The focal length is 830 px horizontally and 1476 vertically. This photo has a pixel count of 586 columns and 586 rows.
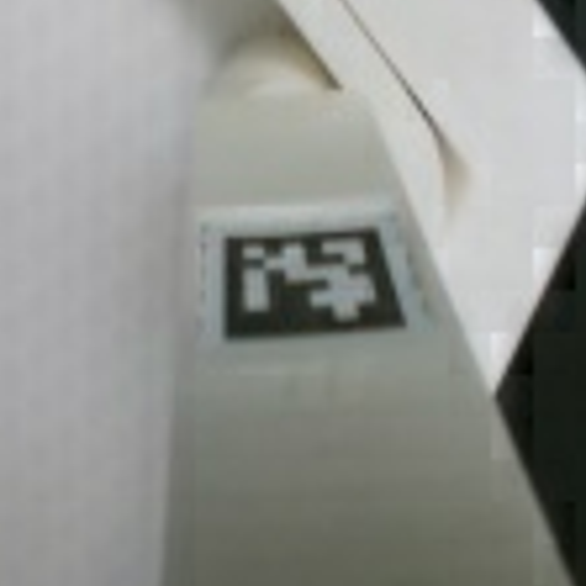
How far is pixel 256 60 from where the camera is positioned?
161 mm

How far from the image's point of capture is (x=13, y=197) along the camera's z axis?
0.570ft

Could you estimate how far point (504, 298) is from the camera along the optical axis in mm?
163

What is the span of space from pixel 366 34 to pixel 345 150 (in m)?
0.03

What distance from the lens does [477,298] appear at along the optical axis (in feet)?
0.53

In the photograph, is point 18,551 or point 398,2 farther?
point 18,551

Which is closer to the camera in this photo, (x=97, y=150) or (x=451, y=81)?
(x=451, y=81)

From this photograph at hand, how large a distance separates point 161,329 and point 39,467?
3.2cm

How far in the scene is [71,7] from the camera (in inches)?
6.63

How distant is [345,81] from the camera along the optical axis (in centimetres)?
15.2

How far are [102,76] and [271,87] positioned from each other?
0.04 m

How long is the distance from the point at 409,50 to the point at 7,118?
8.2cm

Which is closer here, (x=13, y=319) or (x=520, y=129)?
(x=520, y=129)

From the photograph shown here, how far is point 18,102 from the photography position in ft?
0.56

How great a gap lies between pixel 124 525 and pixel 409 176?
0.266ft

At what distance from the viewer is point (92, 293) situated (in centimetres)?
17.9

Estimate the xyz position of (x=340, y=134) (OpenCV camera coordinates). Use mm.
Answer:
(8, -14, 134)

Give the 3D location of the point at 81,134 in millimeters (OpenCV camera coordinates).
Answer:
(-44, -18, 173)

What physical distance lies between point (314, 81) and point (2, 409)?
0.265 ft

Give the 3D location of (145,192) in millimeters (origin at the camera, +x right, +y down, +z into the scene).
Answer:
(-31, -12, 177)

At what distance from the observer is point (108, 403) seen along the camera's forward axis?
184 mm
